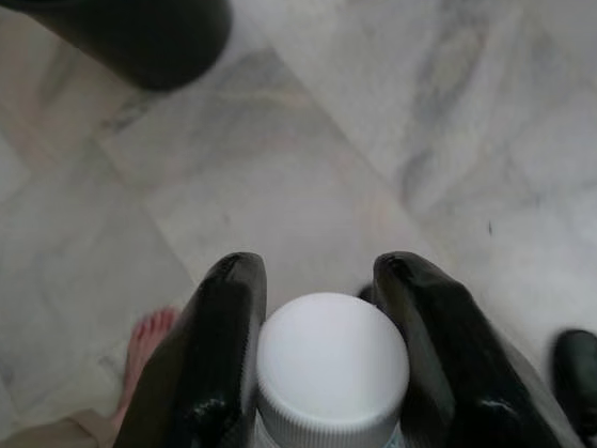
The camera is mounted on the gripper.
(1) Please tell me the depth of the surface at (x=521, y=45) as seen from the camera. Round it. Reply in plain English.
Solution: Around 67 centimetres.
(2) What is the true 3D distance from the white-capped plastic bottle at (x=332, y=376) to the surface at (x=521, y=45)? Round it. Reply in plain English.
Solution: Approximately 74 centimetres.
(3) What's the distance from my viewpoint to the surface at (x=63, y=128)? Round it. Reply in plain English.
Solution: Approximately 80 centimetres.
(4) How far does the camera sit from the surface at (x=24, y=102)? Round it. Reply in plain English.
Solution: The camera is 82 centimetres from the surface at (x=24, y=102).
